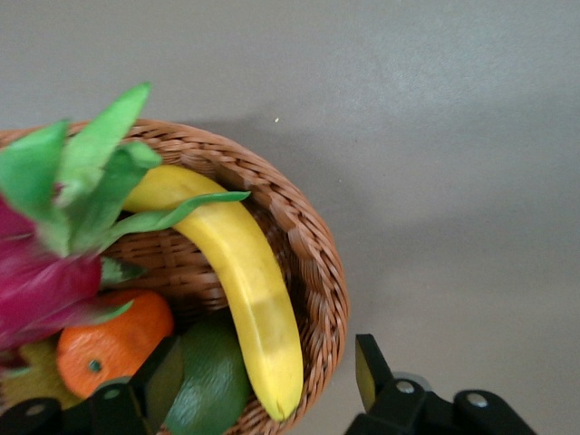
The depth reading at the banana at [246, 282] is 220 millimeters.
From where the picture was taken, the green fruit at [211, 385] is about 222 millimeters away.
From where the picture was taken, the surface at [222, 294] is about 268 millimeters away.
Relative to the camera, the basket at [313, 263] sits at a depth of 223 millimeters.
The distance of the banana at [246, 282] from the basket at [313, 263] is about 43 millimeters.
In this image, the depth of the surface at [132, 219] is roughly 183 millimeters.
